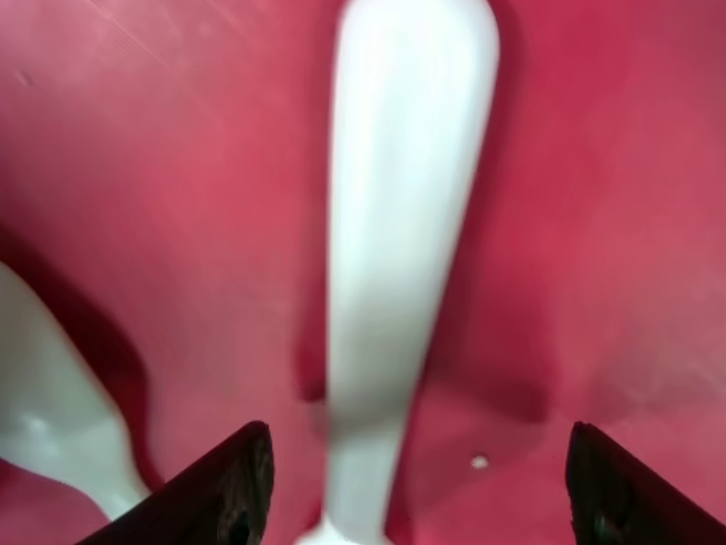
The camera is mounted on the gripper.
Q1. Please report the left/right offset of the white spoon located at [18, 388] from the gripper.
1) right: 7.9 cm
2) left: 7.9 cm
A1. 2

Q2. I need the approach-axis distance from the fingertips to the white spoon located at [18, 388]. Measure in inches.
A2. 0.4 in

